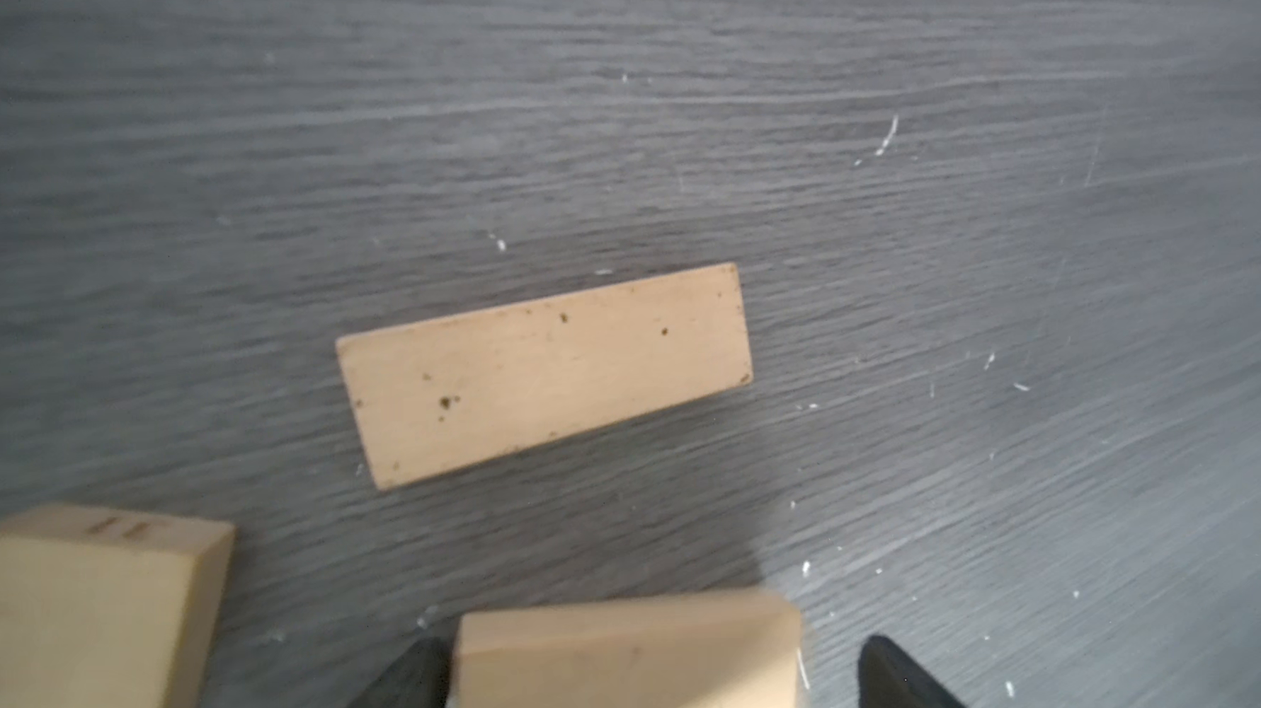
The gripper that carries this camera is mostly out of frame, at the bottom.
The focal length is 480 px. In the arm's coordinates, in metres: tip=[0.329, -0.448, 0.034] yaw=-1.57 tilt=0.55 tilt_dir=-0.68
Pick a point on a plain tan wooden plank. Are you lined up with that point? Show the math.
Plain tan wooden plank: at (624, 681)
Spot straight below the gripper: (643, 669)
Offset right in the picture ≈ -0.006 m
Offset up in the picture ≈ 0.002 m
Picture right, in the arm's axes = (cos(yaw), sin(yaw)) = (cos(-1.57), sin(-1.57)) = (0.001, -1.000)
Picture up, in the arm's axes = (-sin(yaw), cos(yaw)) = (1.000, 0.001)
Move = offset right × picture right + offset up × picture up = -0.006 × (0.001, -1.000) + 0.002 × (1.000, 0.001) = (0.002, 0.006) m
New position = tip + move = (0.329, -0.448) + (0.002, 0.006) = (0.331, -0.442) m
Distance to move = √(0.002² + 0.006²) = 0.006 m
Lined up (within 0.02 m)? 0.006 < 0.02, so yes
